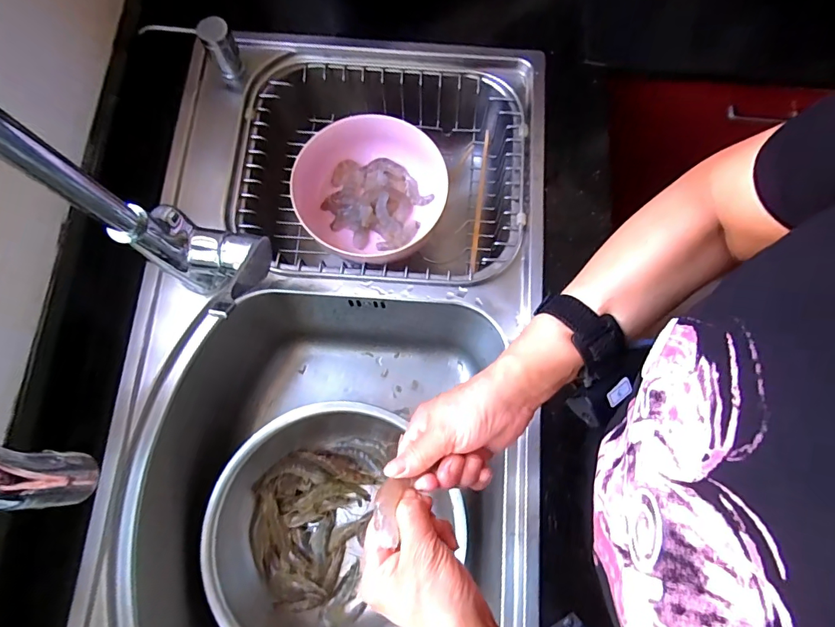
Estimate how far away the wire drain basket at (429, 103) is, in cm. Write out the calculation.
Edge pixels: (232, 174), (524, 174)
Real span: about 38.2 cm
Span in the image = 524 - 232 = 292 px
Focal length: about 450 px
Depth = focal length * real span / span in the image = 450 * 38.2 / 292 = 58.9 cm
